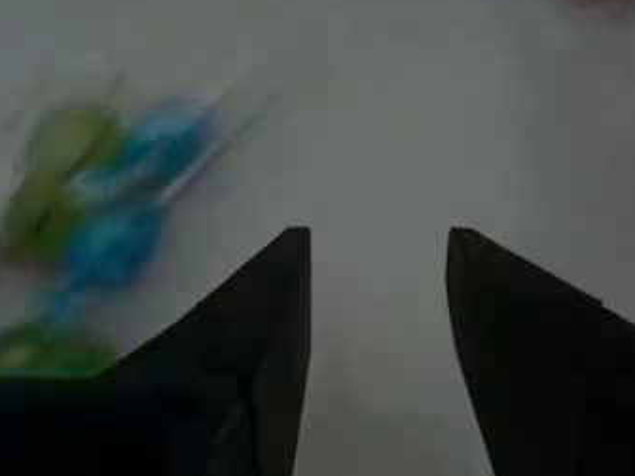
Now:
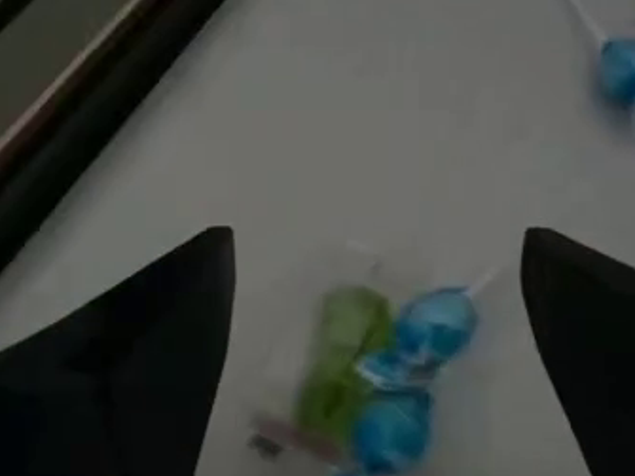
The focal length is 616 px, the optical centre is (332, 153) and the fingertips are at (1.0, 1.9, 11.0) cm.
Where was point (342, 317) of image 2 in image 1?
[54, 134]
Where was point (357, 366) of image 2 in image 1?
[70, 183]
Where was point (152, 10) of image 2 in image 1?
out of view
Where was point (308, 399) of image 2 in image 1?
[11, 220]
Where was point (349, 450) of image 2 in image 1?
[62, 266]
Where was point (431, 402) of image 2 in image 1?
[160, 213]
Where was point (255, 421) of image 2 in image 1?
out of view
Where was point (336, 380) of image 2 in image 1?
[47, 198]
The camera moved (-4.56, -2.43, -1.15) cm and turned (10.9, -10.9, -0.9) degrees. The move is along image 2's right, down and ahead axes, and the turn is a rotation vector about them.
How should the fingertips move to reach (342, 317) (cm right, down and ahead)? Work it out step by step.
Match in image 1: (54, 134)
Lens distortion: small
Corrected for the turn = (54, 134) rotated by (-10.9, 10.9, 0.9) degrees = (183, 247)
Disparity in x = 183 - 342 = -159 px
Pixels from centre = 183 - 332 = -149 px
Depth = (focal length * move right - pixels from centre * move ahead) / disparity = (616 * (-4.56) - (-149) * (-1.15)) / (-159) = (-2808.96 - 171.35) / (-159) = -2980.31 / (-159) = 18.7 cm
Right of the camera = (x - centre x) * depth / focal length = (342 - 332) * 18.7 / 616 = 0.3 cm
Down from the camera = (y - centre y) * depth / focal length = (317 - 153) * 18.7 / 616 = 5.0 cm
Offset = (right, down, depth) - fingertips = (0.3, 5.0, 18.7) - (1.0, 1.9, 11.0) = (-0.7, 3.1, 7.7) cm
Is that point where the fingertips would close? no
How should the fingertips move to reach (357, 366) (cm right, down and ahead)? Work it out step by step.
Match in image 1: (70, 183)
Lens distortion: small
Corrected for the turn = (70, 183) rotated by (-10.9, 10.9, 0.9) degrees = (194, 295)
Disparity in x = 194 - 357 = -163 px
Pixels from centre = 194 - 332 = -138 px
Depth = (focal length * move right - pixels from centre * move ahead) / disparity = (616 * (-4.56) - (-138) * (-1.15)) / (-163) = (-2808.96 - 158.7) / (-163) = -2967.66 / (-163) = 18.2 cm
Right of the camera = (x - centre x) * depth / focal length = (357 - 332) * 18.2 / 616 = 0.7 cm
Down from the camera = (y - centre y) * depth / focal length = (366 - 153) * 18.2 / 616 = 6.3 cm
Offset = (right, down, depth) - fingertips = (0.7, 6.3, 18.2) - (1.0, 1.9, 11.0) = (-0.3, 4.4, 7.2) cm
Is that point where the fingertips would close? no
